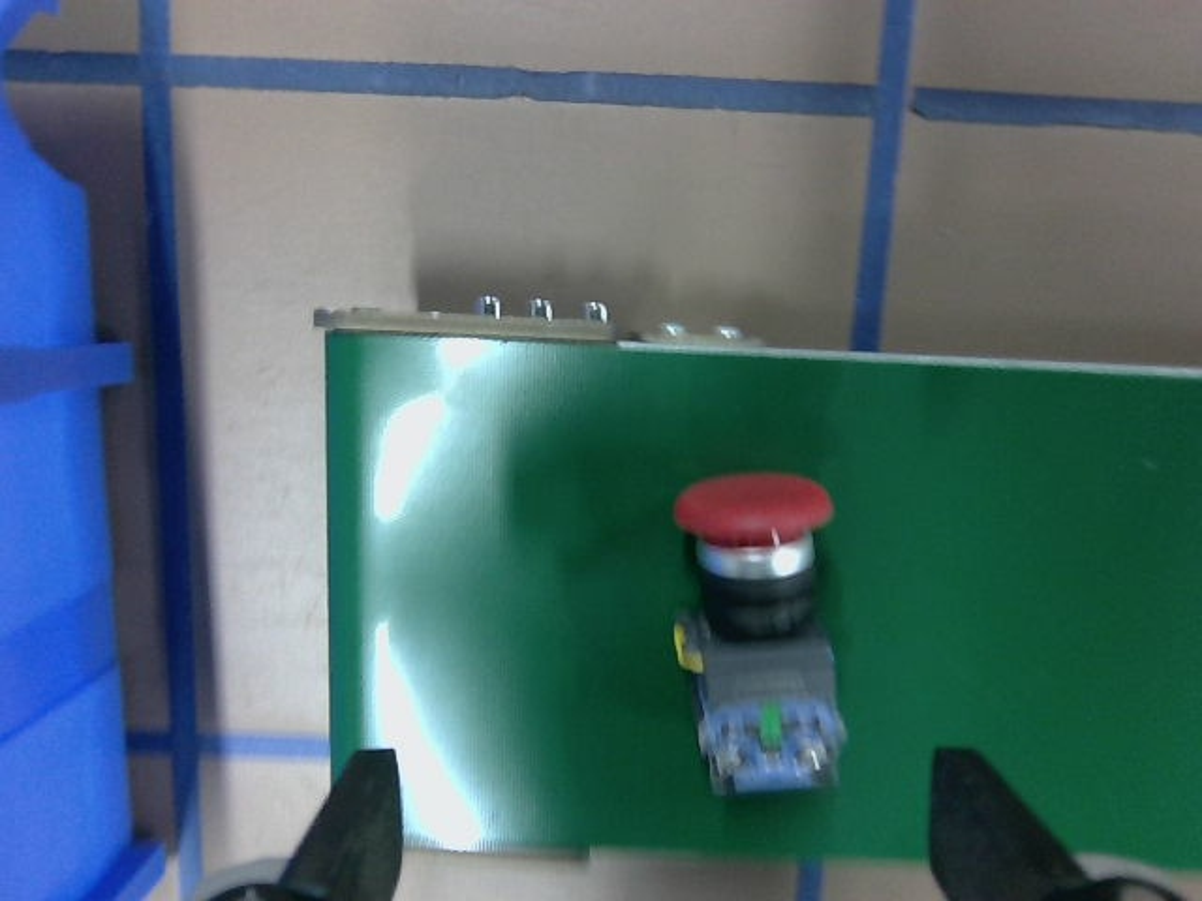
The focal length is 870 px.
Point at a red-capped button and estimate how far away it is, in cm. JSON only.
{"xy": [748, 507], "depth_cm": 23.2}
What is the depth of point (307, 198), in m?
0.29
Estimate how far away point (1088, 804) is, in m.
0.26
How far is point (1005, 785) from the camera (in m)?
0.13
